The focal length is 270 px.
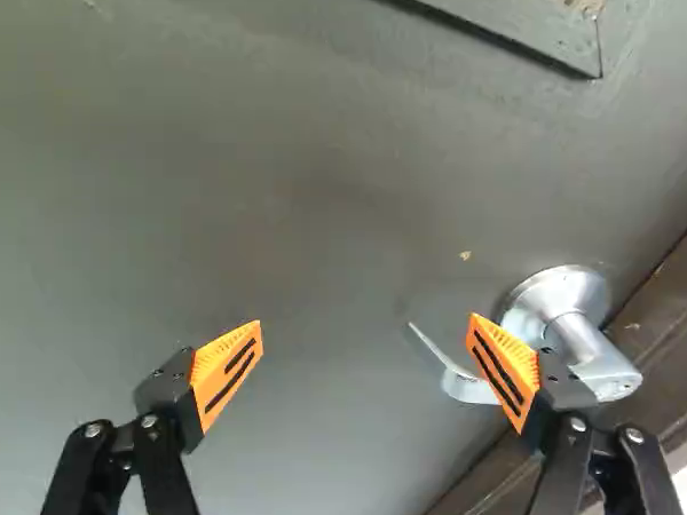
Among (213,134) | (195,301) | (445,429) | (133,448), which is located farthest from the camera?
(445,429)

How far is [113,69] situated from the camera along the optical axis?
0.133 meters

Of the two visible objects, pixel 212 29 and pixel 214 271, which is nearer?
pixel 212 29

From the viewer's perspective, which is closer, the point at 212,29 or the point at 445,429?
the point at 212,29

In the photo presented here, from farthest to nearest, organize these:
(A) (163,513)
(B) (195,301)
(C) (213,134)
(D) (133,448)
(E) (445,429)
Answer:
(E) (445,429) → (B) (195,301) → (C) (213,134) → (D) (133,448) → (A) (163,513)

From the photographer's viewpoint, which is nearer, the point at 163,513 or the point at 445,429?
the point at 163,513

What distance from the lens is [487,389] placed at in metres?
0.202

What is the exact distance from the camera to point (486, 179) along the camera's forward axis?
0.526ft

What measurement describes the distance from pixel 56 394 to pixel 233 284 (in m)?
0.205

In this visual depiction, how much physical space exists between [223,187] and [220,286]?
0.069m

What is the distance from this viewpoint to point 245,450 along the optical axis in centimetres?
28.3

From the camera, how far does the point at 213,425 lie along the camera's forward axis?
0.854ft

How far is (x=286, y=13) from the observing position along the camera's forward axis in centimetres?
12.4

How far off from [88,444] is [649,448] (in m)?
0.199

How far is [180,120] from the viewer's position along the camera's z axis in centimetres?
14.4

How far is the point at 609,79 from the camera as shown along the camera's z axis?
0.136 meters

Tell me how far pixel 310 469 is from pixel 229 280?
261 millimetres

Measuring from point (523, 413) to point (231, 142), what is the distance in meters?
0.193

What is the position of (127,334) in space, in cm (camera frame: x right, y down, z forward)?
(-16.1, 5.8, 20.8)

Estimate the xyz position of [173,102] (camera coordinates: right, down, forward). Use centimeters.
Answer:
(-8.4, -7.7, 14.0)

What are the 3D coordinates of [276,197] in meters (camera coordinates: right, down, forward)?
(-0.039, -0.035, 0.163)

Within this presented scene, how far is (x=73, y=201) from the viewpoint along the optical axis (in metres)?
0.162

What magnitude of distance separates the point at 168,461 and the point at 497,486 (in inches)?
14.30
